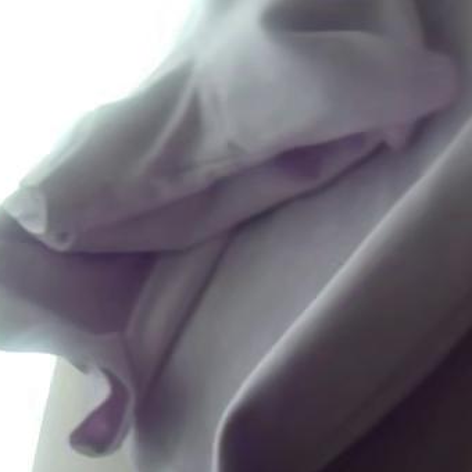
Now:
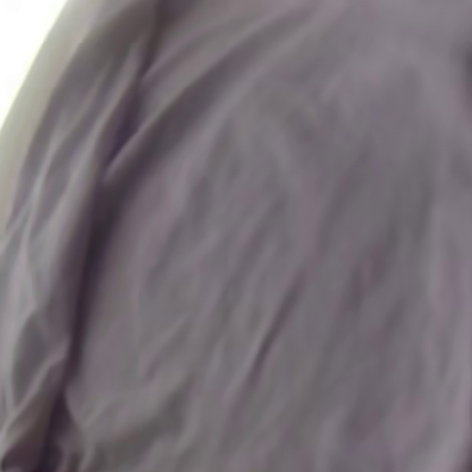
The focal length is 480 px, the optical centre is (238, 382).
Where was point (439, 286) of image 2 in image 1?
out of view
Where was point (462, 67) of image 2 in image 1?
out of view
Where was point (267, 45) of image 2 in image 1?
out of view
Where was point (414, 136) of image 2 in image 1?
out of view
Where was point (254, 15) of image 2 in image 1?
out of view
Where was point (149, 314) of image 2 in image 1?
out of view
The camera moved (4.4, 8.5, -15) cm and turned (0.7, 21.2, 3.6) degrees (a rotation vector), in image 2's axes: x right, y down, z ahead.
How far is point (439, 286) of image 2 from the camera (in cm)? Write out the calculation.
Same point in image 1: out of view, so can't triangulate
Estimated depth: about 19.8 cm
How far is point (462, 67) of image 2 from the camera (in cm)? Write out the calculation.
Same point in image 1: out of view, so can't triangulate
Estimated depth: about 20.7 cm
